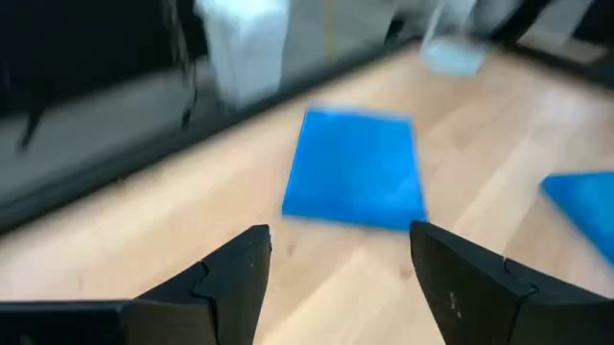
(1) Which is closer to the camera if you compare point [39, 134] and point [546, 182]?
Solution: point [546, 182]
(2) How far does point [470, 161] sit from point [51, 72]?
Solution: roughly 1843 mm
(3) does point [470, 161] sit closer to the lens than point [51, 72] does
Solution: yes
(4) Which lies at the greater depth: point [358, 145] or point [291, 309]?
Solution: point [358, 145]
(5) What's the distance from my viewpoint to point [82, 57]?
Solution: roughly 1475 mm
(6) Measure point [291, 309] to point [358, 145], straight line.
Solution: roughly 196 mm
